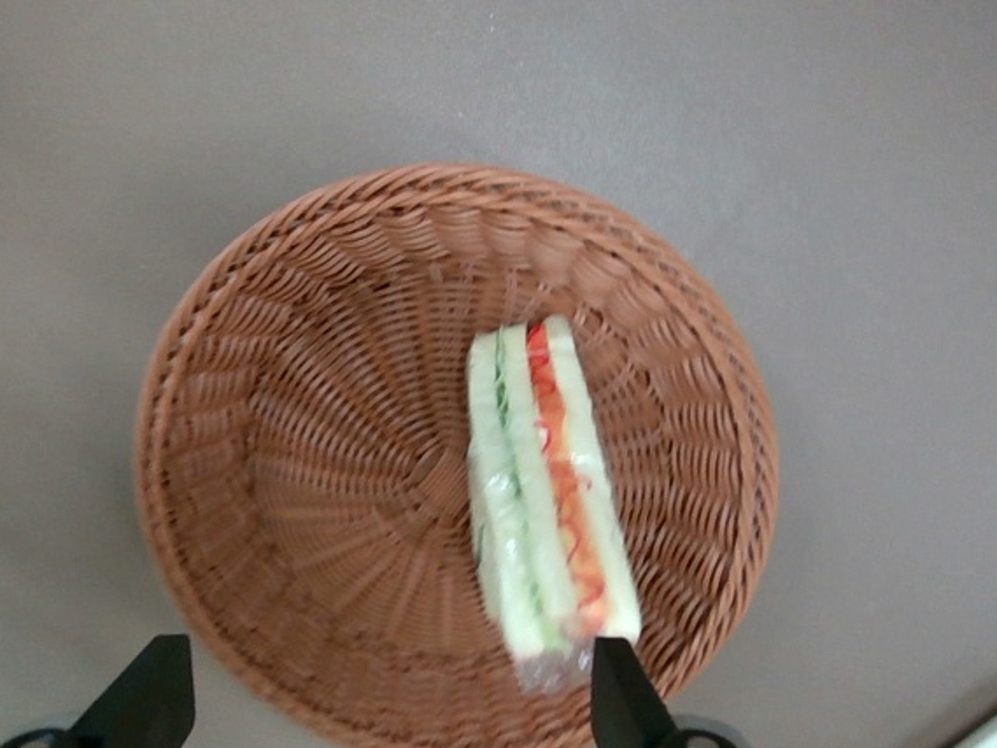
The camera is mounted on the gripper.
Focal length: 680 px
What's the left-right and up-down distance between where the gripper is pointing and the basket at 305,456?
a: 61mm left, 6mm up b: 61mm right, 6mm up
a
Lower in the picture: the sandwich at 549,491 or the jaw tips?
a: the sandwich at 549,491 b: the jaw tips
b
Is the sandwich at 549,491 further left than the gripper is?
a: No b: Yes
a
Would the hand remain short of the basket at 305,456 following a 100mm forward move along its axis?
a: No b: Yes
b
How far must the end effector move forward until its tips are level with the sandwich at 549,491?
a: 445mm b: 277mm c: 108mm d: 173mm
c
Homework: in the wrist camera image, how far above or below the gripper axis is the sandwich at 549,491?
10mm up
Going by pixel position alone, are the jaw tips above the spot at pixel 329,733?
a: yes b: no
a
